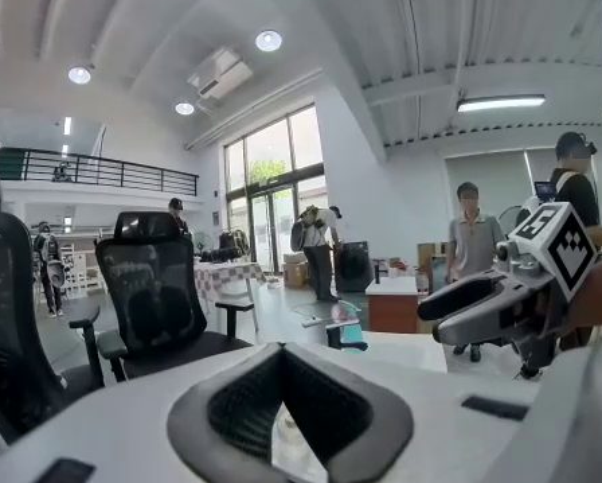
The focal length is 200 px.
Relative to the camera, pixel column 348, row 191 sits at a depth of 4.3 meters.
The scene depth at pixel column 282, row 136 is 5.4 meters.
The z-distance from the camera to pixel column 303, row 109 is 5.0 meters.
Pixel column 253, row 109 sits 5.0 meters from the camera.
